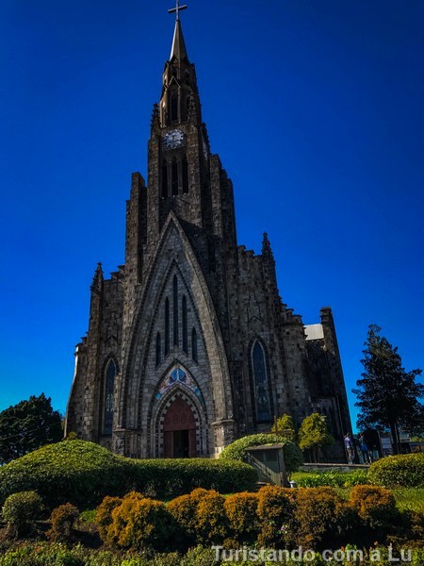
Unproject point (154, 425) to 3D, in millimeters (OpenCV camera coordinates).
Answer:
(-4002, 9859, 29766)

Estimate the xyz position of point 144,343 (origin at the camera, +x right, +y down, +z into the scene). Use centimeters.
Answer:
(-491, 443, 3142)

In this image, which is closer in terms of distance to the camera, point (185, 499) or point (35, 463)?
point (185, 499)

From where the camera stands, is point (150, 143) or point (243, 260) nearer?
point (243, 260)

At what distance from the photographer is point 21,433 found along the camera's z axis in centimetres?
4250

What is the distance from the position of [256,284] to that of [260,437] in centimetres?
1360

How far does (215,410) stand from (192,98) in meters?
27.7

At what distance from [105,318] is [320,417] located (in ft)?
60.6

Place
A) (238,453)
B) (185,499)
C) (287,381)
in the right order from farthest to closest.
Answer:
(287,381)
(238,453)
(185,499)

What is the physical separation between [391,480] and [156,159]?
102ft

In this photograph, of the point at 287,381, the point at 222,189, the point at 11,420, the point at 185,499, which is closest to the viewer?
the point at 185,499

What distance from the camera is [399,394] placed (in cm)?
3294

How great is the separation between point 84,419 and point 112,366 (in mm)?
4300

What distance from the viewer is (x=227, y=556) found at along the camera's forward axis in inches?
378

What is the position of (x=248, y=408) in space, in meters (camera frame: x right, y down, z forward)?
(2.40, 8.33, 28.53)

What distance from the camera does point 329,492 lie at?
1043cm

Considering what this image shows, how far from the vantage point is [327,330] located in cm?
4134

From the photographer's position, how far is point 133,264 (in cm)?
3472

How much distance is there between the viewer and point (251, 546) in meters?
9.90

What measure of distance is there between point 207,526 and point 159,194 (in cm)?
2957

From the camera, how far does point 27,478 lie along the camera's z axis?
1278 cm

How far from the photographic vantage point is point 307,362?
29625 mm
